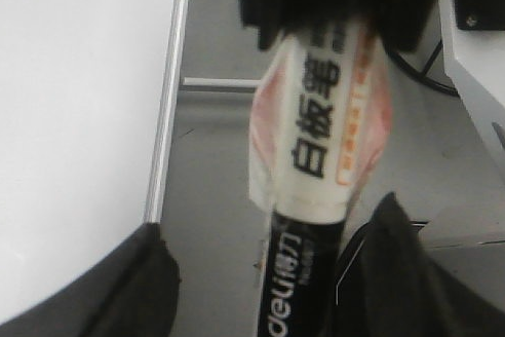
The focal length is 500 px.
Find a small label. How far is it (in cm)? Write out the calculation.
Position in the image: (300, 269)
Edge pixels: (264, 281), (330, 291)
Span in pixels = sqrt((330 - 264)**2 + (291 - 281)**2) = 67 px
Actual span ~ 1.4 cm
Distance from the camera = focal length * actual span / span in pixels = 500 * 1.4 / 67 = 10.4 cm
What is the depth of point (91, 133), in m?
0.382
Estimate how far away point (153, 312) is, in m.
0.108
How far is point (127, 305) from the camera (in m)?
0.092
